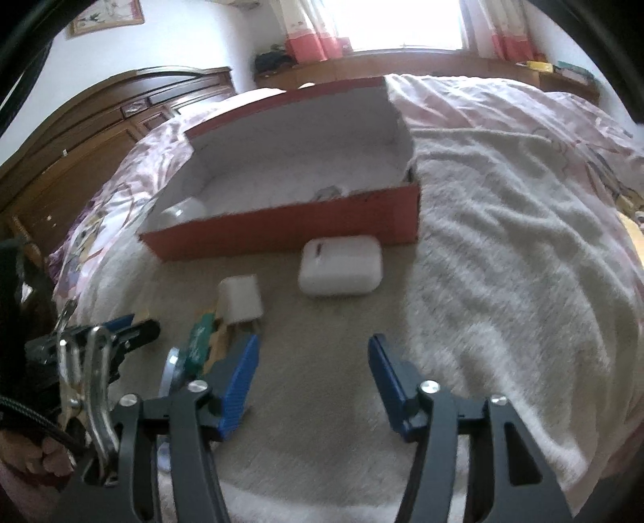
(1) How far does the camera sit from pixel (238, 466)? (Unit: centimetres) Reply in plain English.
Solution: About 11.3 centimeters.
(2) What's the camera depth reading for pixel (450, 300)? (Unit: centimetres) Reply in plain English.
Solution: That's 13.8 centimeters.
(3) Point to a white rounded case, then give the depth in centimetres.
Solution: (340, 265), 15.6 centimeters
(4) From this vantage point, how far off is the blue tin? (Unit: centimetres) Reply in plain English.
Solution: I don't see the blue tin anywhere in the frame.
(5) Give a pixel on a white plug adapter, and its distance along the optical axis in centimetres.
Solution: (241, 300), 15.5 centimeters
